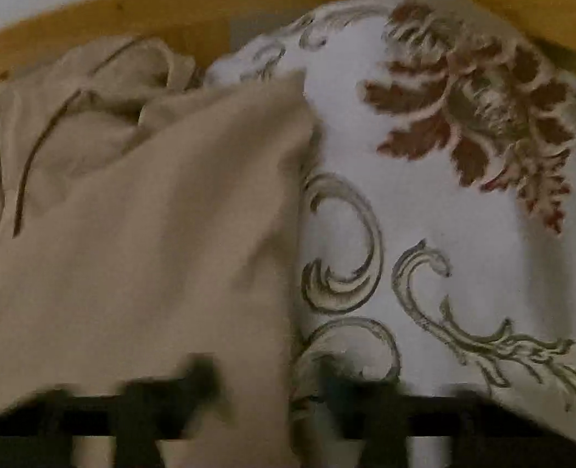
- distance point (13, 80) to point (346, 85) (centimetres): 37.9
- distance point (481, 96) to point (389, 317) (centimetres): 15.3
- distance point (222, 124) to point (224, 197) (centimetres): 4.4
